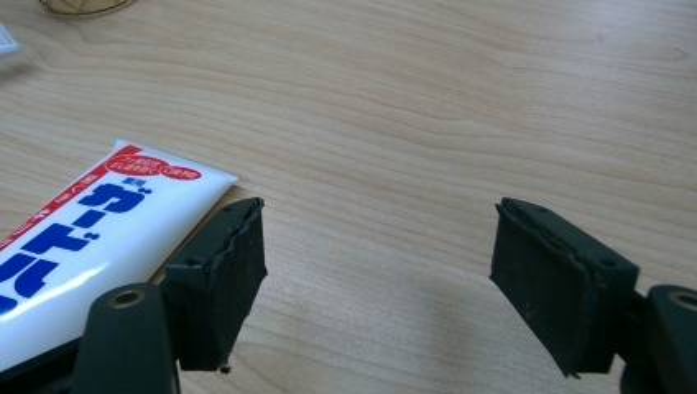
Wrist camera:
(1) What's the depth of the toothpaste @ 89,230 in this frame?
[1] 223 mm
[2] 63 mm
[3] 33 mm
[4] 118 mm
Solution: 4
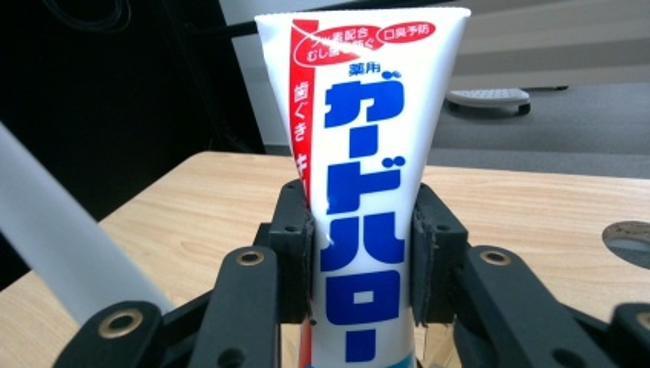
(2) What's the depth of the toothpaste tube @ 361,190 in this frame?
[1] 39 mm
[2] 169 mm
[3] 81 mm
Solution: 3
